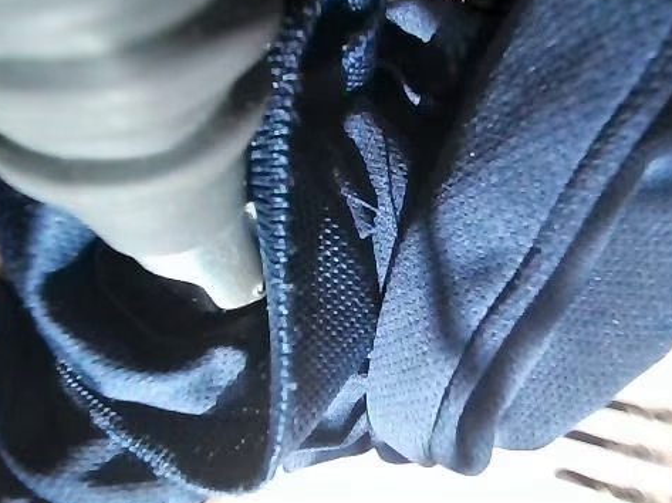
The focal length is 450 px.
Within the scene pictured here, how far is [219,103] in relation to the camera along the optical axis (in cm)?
6.1

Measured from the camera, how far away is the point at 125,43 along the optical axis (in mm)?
48

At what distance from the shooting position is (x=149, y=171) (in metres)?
0.06

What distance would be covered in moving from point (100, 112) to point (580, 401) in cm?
9.6

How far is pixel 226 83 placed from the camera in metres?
0.06

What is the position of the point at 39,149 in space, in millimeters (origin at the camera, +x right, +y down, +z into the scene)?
(-40, -14, 59)

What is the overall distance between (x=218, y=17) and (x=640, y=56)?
6.5cm

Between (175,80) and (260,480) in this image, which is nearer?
(175,80)

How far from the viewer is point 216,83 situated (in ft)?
0.19

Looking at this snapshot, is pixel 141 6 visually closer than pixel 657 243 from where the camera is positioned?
Yes

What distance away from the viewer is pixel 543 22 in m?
0.07

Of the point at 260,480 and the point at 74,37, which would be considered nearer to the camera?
the point at 74,37

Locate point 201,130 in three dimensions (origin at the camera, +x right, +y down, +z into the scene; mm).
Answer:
(-19, -17, 62)

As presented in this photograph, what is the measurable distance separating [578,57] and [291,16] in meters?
0.05

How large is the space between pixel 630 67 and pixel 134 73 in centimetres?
7.3

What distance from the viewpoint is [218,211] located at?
73mm

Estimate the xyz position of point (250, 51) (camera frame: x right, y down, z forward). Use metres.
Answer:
(-0.012, -0.027, 0.060)

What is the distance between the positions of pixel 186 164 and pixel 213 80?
0.01 metres

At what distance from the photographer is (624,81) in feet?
0.24

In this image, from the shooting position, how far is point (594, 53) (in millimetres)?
72
